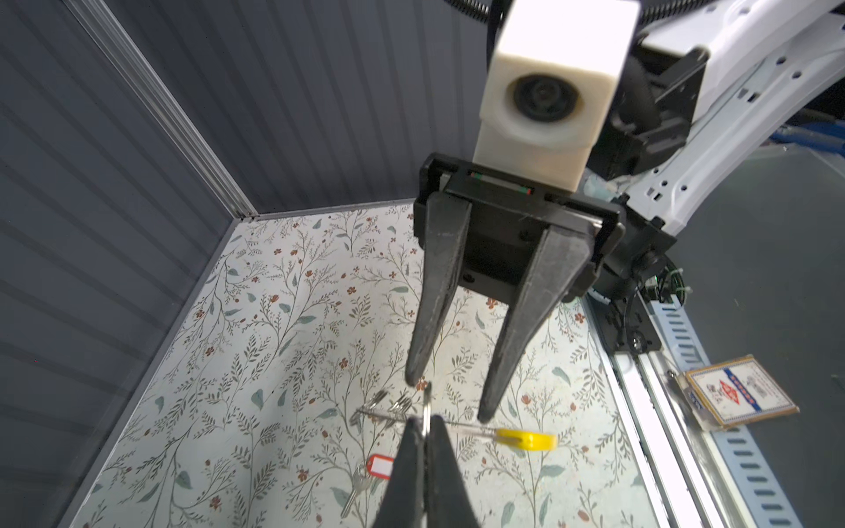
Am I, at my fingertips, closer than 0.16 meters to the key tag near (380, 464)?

No.

